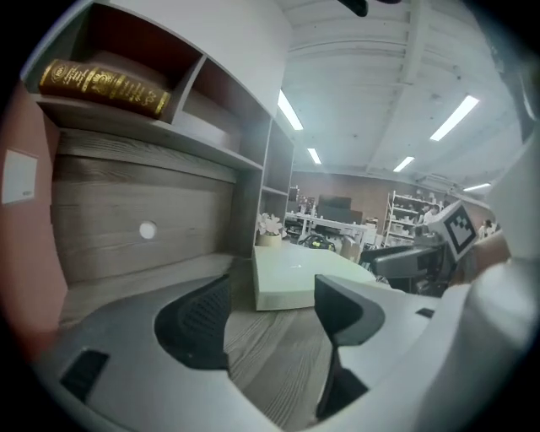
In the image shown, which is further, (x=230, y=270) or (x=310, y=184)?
(x=310, y=184)

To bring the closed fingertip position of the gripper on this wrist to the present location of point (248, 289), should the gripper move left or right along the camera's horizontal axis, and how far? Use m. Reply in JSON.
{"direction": "left", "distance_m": 0.066}

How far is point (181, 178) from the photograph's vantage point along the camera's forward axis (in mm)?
312

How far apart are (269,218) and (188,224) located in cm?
31.1

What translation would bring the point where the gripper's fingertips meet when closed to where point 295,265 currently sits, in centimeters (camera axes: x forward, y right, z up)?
(22.1, 5.7, -8.3)

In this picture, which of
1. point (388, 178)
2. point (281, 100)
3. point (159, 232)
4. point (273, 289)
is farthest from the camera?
point (388, 178)

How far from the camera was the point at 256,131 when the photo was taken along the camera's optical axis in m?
0.441

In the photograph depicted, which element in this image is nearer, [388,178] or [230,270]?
[230,270]

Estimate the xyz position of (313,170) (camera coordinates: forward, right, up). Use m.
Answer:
(4.520, 1.568, 1.679)

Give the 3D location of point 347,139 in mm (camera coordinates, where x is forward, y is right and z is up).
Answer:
(2723, 1947, 1960)

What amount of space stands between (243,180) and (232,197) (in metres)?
0.080

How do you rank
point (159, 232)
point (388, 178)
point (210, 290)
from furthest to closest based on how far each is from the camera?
point (388, 178) → point (159, 232) → point (210, 290)

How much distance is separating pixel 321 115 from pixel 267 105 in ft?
7.785

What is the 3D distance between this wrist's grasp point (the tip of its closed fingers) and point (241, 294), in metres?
0.222

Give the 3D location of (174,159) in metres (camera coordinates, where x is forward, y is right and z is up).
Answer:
(0.271, -0.257, 0.149)

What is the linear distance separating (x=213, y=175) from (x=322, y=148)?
4.071 metres

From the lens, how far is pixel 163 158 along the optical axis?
0.247 m

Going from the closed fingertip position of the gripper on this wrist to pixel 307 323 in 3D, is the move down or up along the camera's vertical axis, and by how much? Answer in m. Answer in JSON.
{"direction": "down", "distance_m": 0.161}

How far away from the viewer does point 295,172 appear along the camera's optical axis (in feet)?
15.906

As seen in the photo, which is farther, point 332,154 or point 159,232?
point 332,154

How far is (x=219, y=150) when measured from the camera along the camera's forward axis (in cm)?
27.2

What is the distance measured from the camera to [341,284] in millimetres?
66

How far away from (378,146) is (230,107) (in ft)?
12.919

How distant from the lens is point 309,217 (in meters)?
2.272

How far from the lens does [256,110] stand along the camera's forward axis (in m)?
0.378

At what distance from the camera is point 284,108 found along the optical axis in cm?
163.0

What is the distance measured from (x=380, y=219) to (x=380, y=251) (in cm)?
492.5
